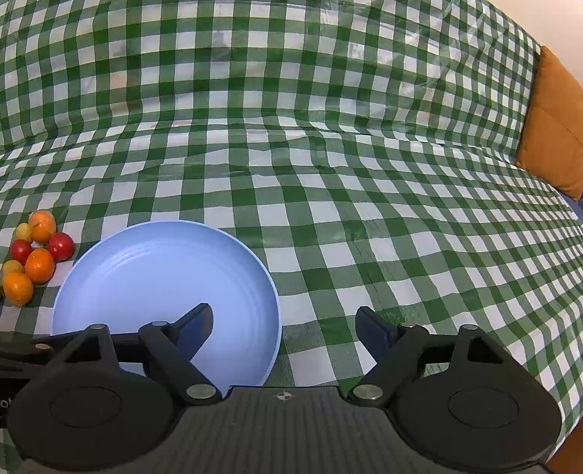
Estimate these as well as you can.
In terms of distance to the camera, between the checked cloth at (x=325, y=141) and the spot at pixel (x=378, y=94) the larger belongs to the spot at pixel (x=378, y=94).
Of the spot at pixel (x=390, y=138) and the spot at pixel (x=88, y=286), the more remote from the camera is the spot at pixel (x=390, y=138).
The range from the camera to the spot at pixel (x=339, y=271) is 28.9 centimeters.
